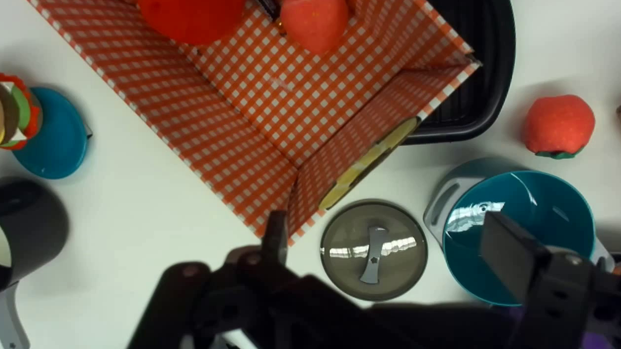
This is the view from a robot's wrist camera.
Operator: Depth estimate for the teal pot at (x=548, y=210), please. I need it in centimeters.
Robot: Approximately 32.1 centimeters.
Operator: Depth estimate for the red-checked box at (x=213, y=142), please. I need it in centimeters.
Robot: Approximately 28.0 centimeters.
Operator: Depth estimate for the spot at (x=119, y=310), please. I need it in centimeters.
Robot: Approximately 44.3 centimeters.
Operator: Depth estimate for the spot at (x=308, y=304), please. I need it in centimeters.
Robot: Approximately 8.8 centimeters.
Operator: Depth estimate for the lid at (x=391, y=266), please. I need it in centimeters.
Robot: Approximately 38.5 centimeters.
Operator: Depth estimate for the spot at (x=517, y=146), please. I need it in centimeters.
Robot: Approximately 34.3 centimeters.
